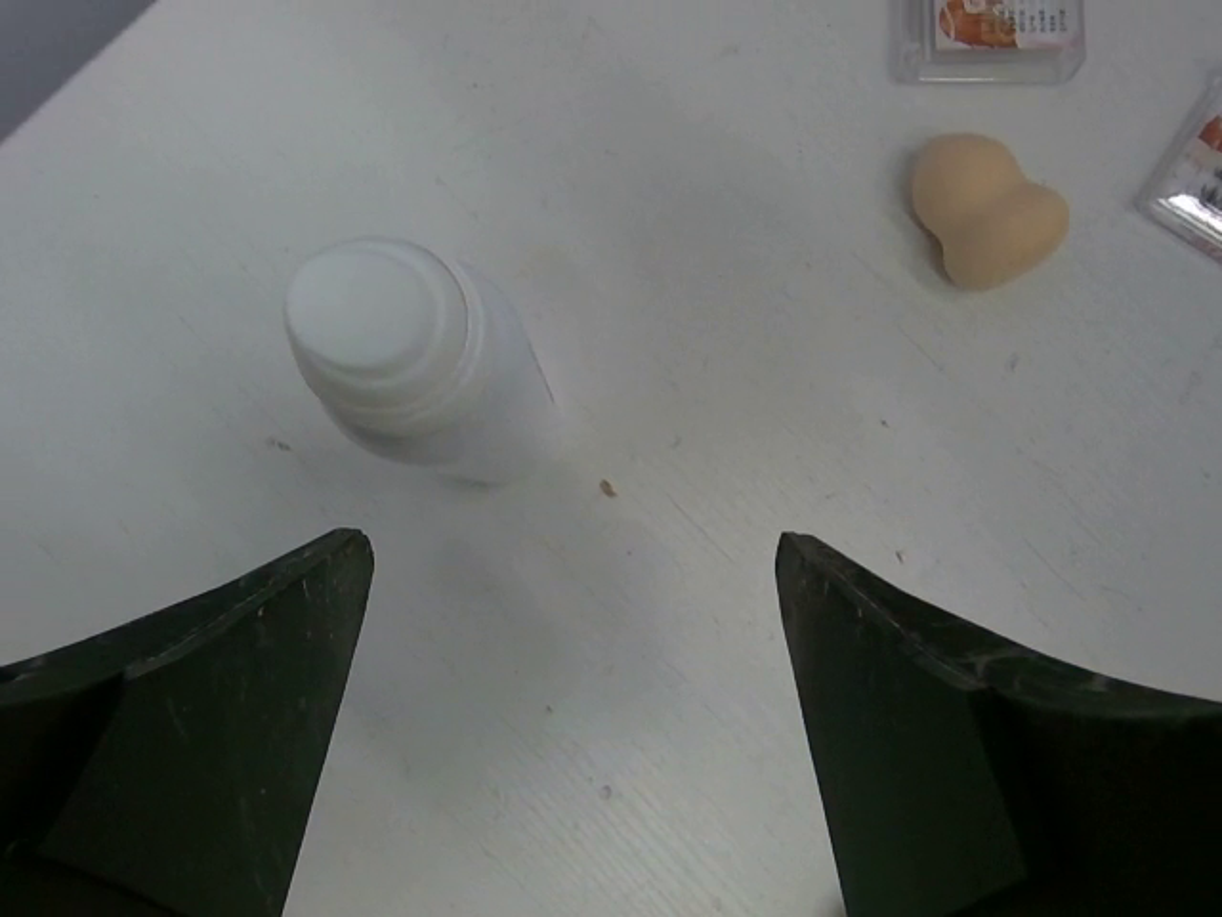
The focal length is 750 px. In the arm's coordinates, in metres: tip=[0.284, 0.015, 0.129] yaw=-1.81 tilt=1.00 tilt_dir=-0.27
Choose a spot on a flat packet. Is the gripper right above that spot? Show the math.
Flat packet: pixel (990, 35)
Spot straight below the gripper: (569, 549)
Gap right in the picture ≈ 0.149 m
Gap up in the picture ≈ 0.182 m
Picture right, in the arm's axes = (cos(yaw), sin(yaw)) = (cos(-1.81), sin(-1.81)) = (-0.237, -0.972)
Picture up, in the arm's axes = (-sin(yaw), cos(yaw)) = (0.972, -0.237)
Move = gap right × picture right + gap up × picture up = 0.149 × (-0.237, -0.972) + 0.182 × (0.972, -0.237) = (0.142, -0.188) m
Target = tip + move = (0.284, 0.015) + (0.142, -0.188) = (0.426, -0.173) m
Distance to move = √(0.142² + (-0.188)²) = 0.236 m
Lined up (within 0.02 m)? 0.236 ≥ 0.02, so no
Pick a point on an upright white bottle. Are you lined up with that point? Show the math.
Upright white bottle: pixel (411, 354)
Spot straight below the gripper: (569, 549)
Gap right in the picture ≈ -0.025 m
Gap up in the picture ≈ 0.031 m
Picture right, in the arm's axes = (cos(yaw), sin(yaw)) = (cos(-1.81), sin(-1.81)) = (-0.237, -0.972)
Picture up, in the arm's axes = (-sin(yaw), cos(yaw)) = (0.972, -0.237)
Move = gap right × picture right + gap up × picture up = -0.025 × (-0.237, -0.972) + 0.031 × (0.972, -0.237) = (0.036, 0.017) m
Target = tip + move = (0.284, 0.015) + (0.036, 0.017) = (0.320, 0.032) m
Distance to move = √(0.036² + 0.017²) = 0.040 m
Lined up (within 0.02 m)? 0.040 ≥ 0.02, so no
